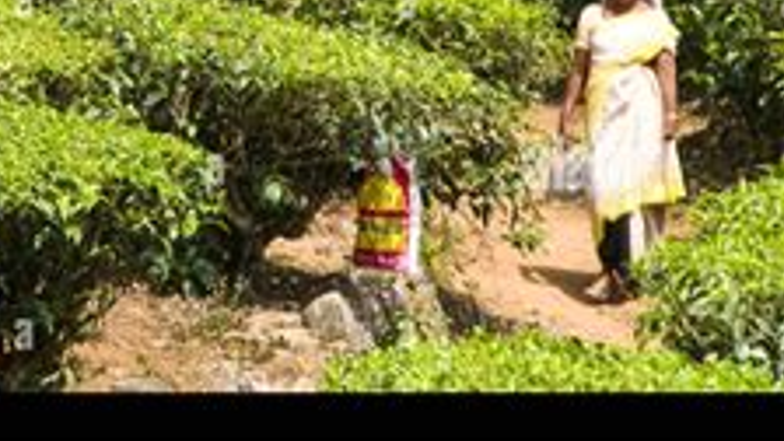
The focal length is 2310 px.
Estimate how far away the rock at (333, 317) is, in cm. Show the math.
Opposite edges: (319, 295), (356, 351)
True size ~ 33.8 cm
Apparent size = sqrt((356 - 319)**2 + (351 - 295)**2) = 67 px
Depth = focal length * true size / apparent size = 2310 * 33.8 / 67 = 1165.3 cm
